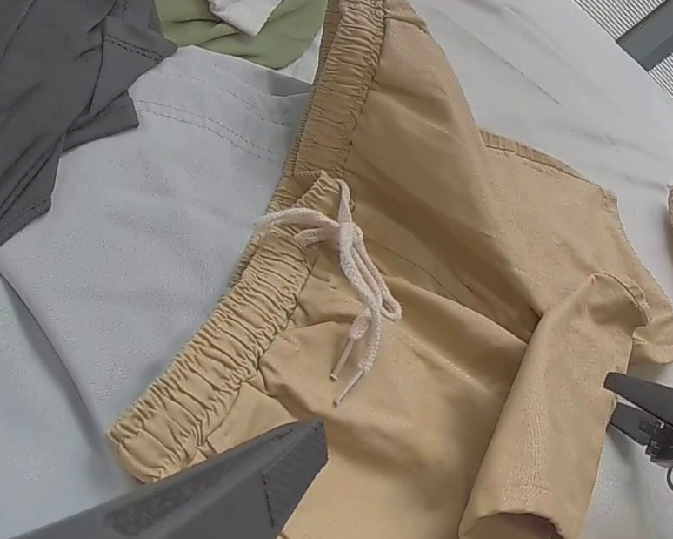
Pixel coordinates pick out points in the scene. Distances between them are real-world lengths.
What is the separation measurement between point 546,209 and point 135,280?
36.1 cm

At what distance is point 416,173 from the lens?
259 millimetres

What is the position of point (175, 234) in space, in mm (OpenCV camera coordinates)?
(-75, -14, 216)

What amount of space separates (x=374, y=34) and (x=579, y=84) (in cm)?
55.0

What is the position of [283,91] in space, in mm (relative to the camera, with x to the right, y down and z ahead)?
(-39, -112, 291)

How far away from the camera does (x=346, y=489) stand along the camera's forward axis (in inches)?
8.25

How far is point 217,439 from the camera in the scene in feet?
0.61

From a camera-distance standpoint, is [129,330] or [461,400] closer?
[129,330]

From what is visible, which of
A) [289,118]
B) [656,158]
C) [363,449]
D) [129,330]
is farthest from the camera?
[656,158]

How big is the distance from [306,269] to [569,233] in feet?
0.98

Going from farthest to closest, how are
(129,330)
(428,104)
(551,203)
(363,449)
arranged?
(551,203), (428,104), (363,449), (129,330)

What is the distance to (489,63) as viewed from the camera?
479 millimetres

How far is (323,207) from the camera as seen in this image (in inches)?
10.10

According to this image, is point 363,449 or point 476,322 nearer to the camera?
point 363,449

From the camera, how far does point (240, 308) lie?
0.725ft

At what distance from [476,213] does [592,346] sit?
5.48 inches

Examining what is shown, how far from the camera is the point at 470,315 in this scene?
275mm

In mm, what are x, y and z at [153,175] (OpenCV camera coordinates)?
(-87, -40, 214)

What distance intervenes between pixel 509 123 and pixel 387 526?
402 millimetres

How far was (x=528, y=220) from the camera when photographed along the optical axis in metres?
0.38

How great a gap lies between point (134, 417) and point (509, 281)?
0.732 ft

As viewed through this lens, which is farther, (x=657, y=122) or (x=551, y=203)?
(x=657, y=122)

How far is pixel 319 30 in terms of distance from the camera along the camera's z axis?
353 mm
